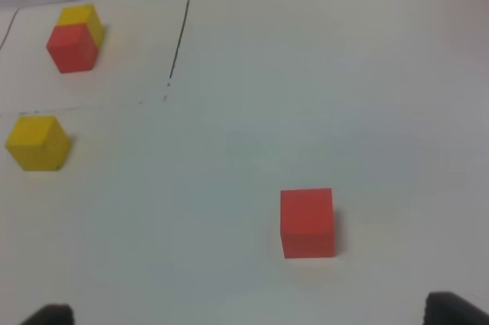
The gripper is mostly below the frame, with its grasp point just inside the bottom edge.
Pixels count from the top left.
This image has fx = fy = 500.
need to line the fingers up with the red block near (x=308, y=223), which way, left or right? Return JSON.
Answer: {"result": "right"}
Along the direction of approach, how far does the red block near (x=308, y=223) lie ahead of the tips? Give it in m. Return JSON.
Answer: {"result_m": 0.235}
